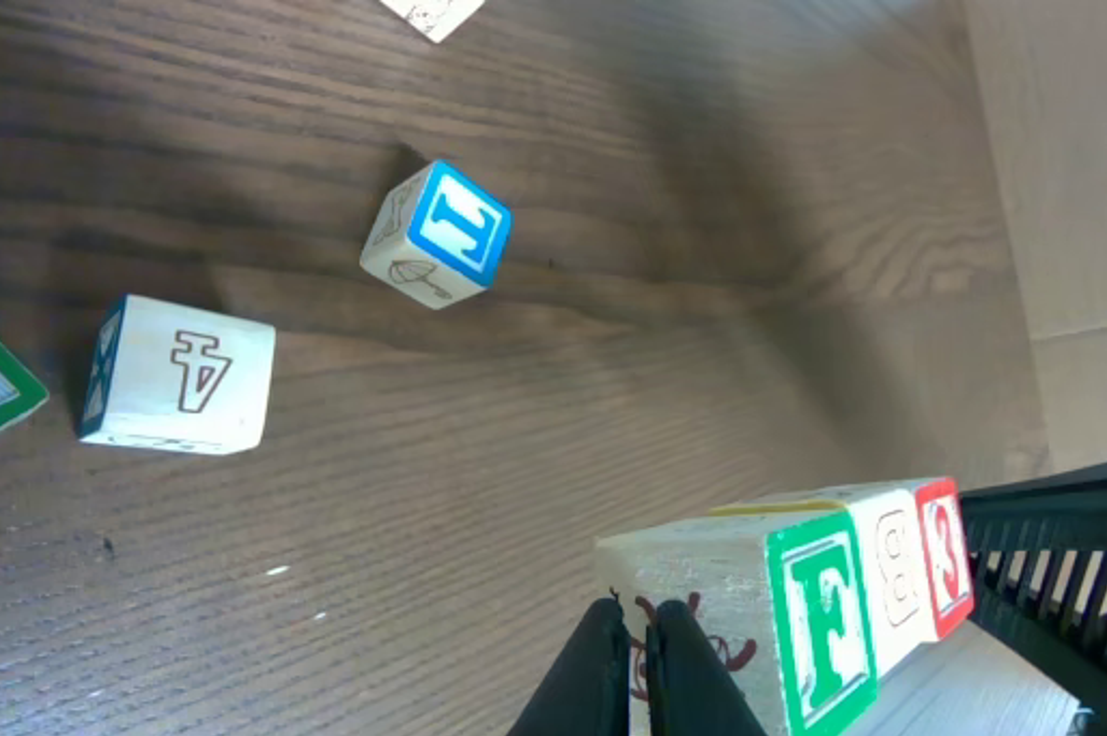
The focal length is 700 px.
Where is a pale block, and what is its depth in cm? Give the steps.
Pixel: (177, 390)
Edge pixels: (169, 448), (190, 307)
Size in the image = √((190 - 169)² + (448 - 307)²) = 143 px
Physical size ≈ 3.1 cm
Distance = focal length × physical size / size in the image = 700 × 3.1 / 143 = 15.2 cm
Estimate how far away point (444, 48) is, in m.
0.251
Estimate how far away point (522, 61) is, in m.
0.278
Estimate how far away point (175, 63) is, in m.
0.186
